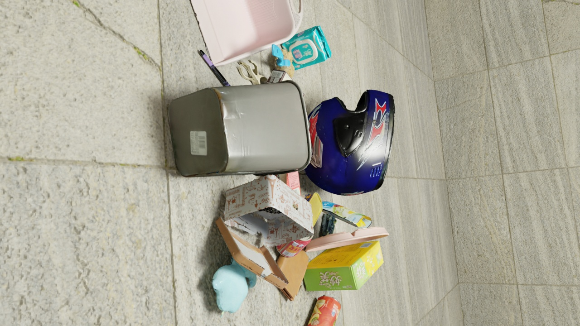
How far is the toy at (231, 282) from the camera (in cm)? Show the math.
Endpoints: (251, 271), (222, 312)
Real span ≈ 10.4 cm
Apparent span = √((251 - 222)² + (312 - 271)²) = 50 px
Focal length ≈ 420 px
Distance from the camera = focal length × real span / apparent span = 420 × 10.4 / 50 = 87.4 cm
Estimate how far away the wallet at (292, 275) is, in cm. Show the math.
Endpoints: (292, 256), (292, 300)
Real span ≈ 11.2 cm
Apparent span = 300 - 256 = 44 px
Distance from the camera = focal length × real span / apparent span = 420 × 11.2 / 44 = 106.9 cm
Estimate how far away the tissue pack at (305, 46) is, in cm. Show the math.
Endpoints: (281, 46), (321, 29)
Real span ≈ 12.3 cm
Apparent span = √((321 - 281)² + (46 - 29)²) = 43 px
Distance from the camera = focal length × real span / apparent span = 420 × 12.3 / 43 = 120.1 cm
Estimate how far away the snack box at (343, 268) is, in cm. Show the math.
Endpoints: (304, 277), (383, 261)
Real span ≈ 22.8 cm
Apparent span = √((383 - 304)² + (277 - 261)²) = 81 px
Distance from the camera = focal length × real span / apparent span = 420 × 22.8 / 81 = 118.2 cm
